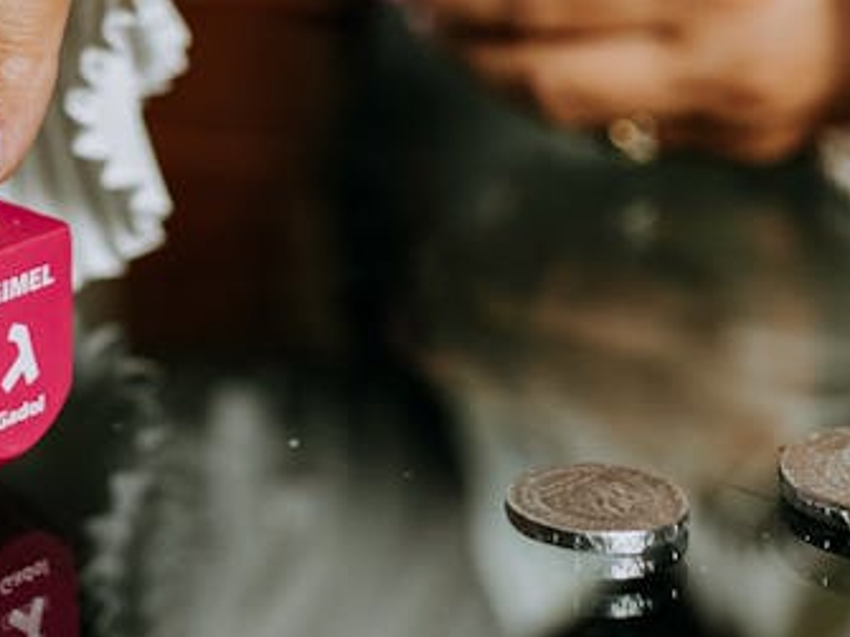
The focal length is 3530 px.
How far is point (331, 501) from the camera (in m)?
0.678
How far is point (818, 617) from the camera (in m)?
0.623
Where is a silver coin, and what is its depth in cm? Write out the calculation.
Pixel: (600, 508)
Opposite edges: (508, 498), (688, 518)
Size in pixels = sqrt((688 - 508)^2 + (518 - 498)^2) = 181 px
Physical size: about 3.3 cm
Depth = focal length * physical size / size in pixels = 3530 * 3.3 / 181 = 64.4 cm
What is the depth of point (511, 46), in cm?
81.2
